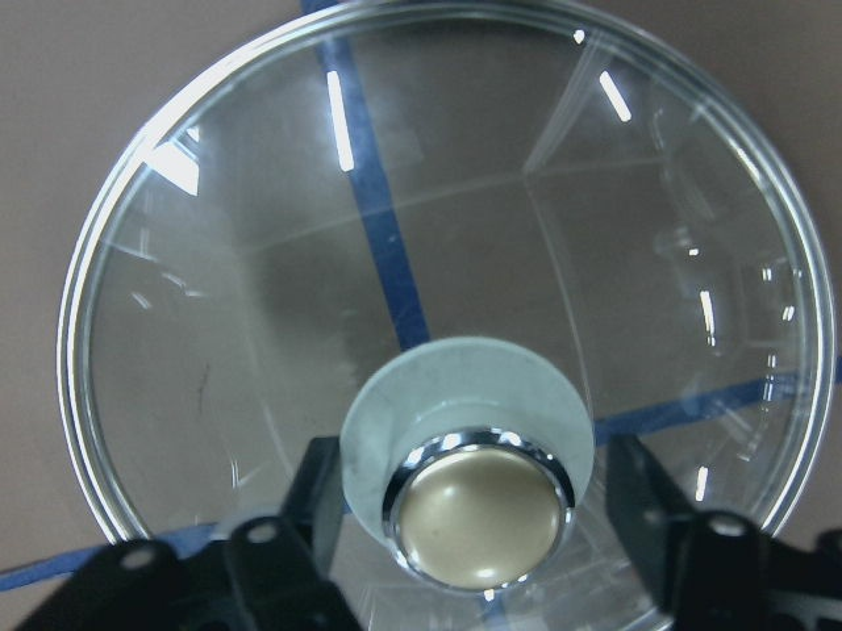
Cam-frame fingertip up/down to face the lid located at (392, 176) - up
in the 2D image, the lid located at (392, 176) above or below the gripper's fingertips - above
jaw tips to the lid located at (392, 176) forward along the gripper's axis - 3.3 cm
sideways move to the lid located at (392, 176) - 2.3 cm left
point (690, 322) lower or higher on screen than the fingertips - higher
